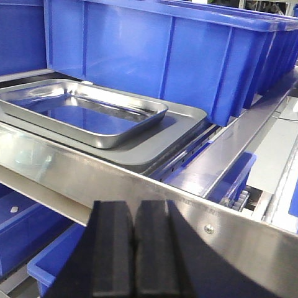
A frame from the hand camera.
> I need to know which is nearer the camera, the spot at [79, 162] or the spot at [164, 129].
Of the spot at [164, 129] and the spot at [79, 162], the one nearer the lens is the spot at [79, 162].
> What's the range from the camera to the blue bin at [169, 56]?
The distance between the lens and the blue bin at [169, 56] is 51.6 centimetres.
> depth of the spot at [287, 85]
Along the camera's viewing axis, the spot at [287, 85] is 73.0 centimetres out.
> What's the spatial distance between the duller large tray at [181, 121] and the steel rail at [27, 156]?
Between the duller large tray at [181, 121] and the steel rail at [27, 156], the distance is 24.4 centimetres.
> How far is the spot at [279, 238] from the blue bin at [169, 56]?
From the spot at [279, 238] to the blue bin at [169, 56] it is 35.8 centimetres.
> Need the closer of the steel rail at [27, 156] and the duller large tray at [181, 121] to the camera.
Between the steel rail at [27, 156] and the duller large tray at [181, 121], the lens is nearest to the steel rail.
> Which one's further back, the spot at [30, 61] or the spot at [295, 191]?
Of the spot at [30, 61] and the spot at [295, 191], the camera is farther from the spot at [30, 61].
